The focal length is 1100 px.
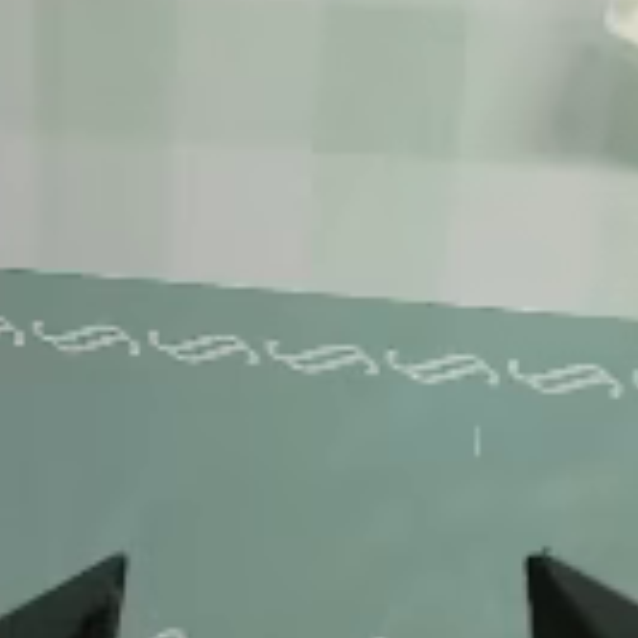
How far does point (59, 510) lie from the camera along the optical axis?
34.8 cm

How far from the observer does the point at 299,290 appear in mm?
326

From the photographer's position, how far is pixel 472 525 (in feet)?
1.10

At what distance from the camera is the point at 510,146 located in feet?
1.03

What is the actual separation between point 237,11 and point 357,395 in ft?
0.38

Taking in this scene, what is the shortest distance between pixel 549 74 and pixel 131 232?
12.8 centimetres

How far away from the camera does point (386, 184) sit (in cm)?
31.8

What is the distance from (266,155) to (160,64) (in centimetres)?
3.9

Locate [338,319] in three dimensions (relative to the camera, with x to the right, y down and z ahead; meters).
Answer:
(0.006, 0.000, 0.326)

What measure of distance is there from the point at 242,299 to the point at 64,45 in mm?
88

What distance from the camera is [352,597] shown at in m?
0.34

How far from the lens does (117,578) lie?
0.18 m

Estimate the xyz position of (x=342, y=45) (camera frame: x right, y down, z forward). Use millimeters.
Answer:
(7, -76, 311)

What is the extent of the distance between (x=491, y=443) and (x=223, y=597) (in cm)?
9.9

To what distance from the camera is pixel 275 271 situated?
32.6 centimetres

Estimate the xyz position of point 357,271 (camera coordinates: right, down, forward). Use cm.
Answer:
(1.1, -1.4, 32.4)

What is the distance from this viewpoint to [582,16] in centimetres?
30.6

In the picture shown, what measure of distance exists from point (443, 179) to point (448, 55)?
0.03 meters
